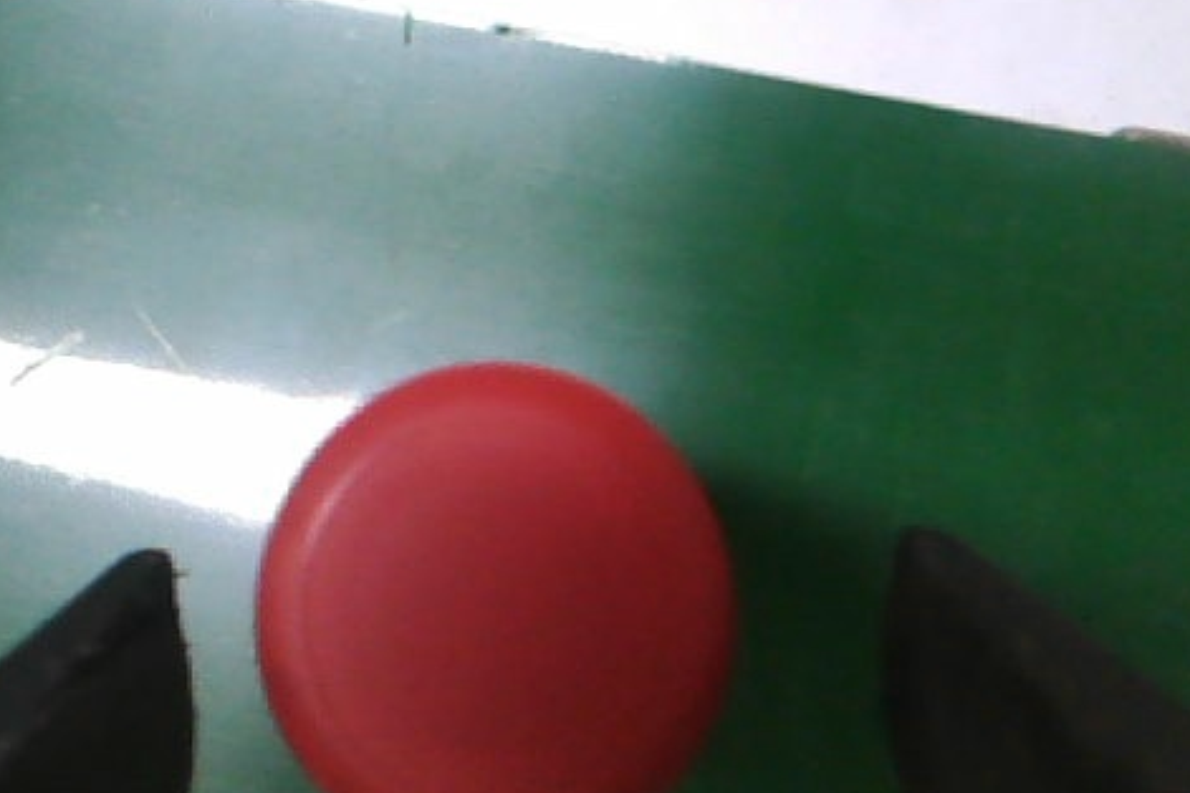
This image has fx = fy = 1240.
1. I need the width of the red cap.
About 0.041 meters.
